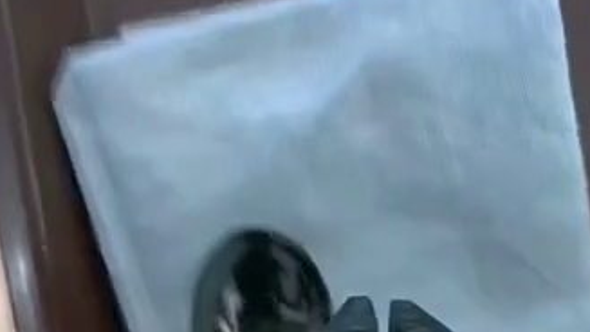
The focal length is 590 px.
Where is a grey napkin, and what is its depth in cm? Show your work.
Position in the image: (340, 114)
Opposite edges: (108, 260), (583, 181)
Size in the image = √((583 - 108)² + (260 - 181)²) = 482 px
Physical size ≈ 12.2 cm
Depth = focal length · physical size / size in the image = 590 · 12.2 / 482 = 14.9 cm
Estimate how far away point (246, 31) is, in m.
0.14
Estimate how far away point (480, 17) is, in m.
0.14
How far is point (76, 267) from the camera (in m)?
0.14
